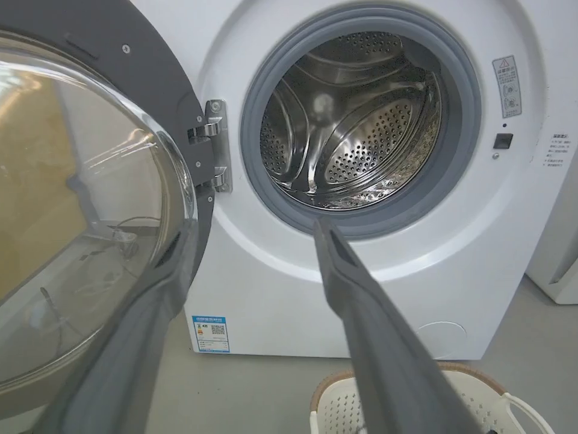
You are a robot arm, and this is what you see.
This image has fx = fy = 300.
Ranking the machine located at (270, 302) and the door located at (144, 78) by depth, the farther comes out as the machine.
Taking depth into account, the door located at (144, 78) and the machine located at (270, 302) are 42cm apart.
Comparing point (207, 31) with point (259, 228), the object at greater depth is point (259, 228).
Between point (521, 378) and point (530, 22), the nearer to the camera turns out to be point (530, 22).
Measured from the camera, point (461, 324) is 58cm away.
